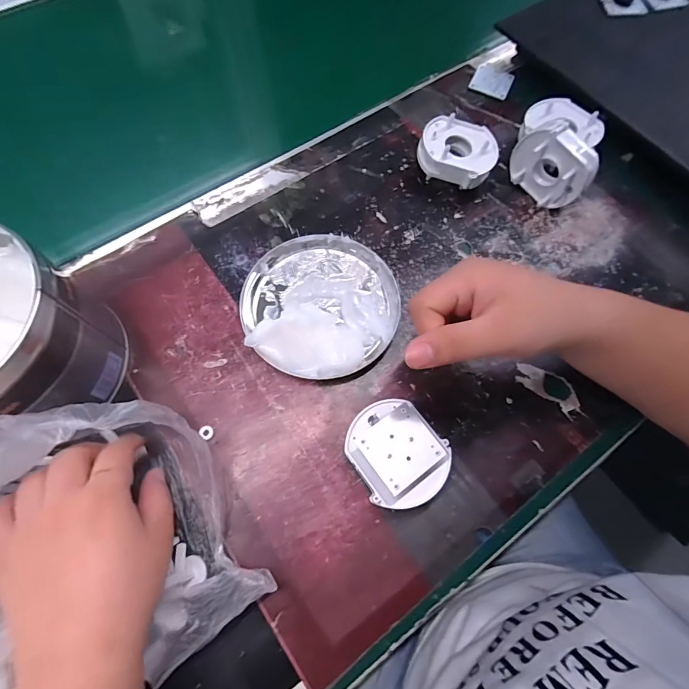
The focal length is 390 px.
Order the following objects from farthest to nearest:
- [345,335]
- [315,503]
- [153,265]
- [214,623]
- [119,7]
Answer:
[119,7], [153,265], [345,335], [315,503], [214,623]

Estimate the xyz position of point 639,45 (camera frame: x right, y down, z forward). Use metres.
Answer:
(0.339, -0.343, 0.449)

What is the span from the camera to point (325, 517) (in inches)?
10.86

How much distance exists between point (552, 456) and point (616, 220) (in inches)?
9.35

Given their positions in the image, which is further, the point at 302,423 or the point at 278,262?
the point at 278,262

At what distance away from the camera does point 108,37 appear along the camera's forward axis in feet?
1.96

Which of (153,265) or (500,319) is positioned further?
(153,265)

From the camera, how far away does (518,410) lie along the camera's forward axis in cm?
30.3

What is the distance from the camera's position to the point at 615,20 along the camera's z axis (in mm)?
448

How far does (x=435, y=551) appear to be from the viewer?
268 millimetres

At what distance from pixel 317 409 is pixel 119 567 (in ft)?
0.50

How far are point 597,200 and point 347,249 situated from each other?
0.25 metres

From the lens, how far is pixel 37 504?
214mm

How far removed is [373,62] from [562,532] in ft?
3.27

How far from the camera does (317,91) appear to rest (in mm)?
1021

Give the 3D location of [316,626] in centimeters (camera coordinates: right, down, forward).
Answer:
(-1.8, 18.1, 25.2)

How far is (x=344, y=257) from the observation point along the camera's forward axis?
350 mm

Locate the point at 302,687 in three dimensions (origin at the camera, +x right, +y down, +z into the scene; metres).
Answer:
(-0.026, 0.211, 0.240)

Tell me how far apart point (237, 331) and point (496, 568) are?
0.38 m

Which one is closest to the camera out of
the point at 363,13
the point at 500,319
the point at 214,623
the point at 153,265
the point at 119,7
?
the point at 500,319

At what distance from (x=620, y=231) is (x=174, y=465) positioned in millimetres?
435

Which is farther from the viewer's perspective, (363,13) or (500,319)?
(363,13)

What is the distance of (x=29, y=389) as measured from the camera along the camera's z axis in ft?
0.86
